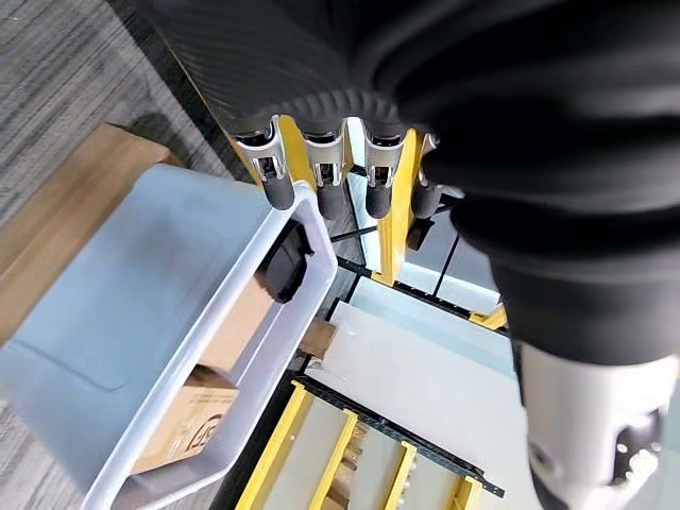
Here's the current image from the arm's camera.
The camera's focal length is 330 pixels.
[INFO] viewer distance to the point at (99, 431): 34.2 centimetres
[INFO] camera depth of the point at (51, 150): 53.3 centimetres
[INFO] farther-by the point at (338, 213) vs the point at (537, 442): 12.7 centimetres
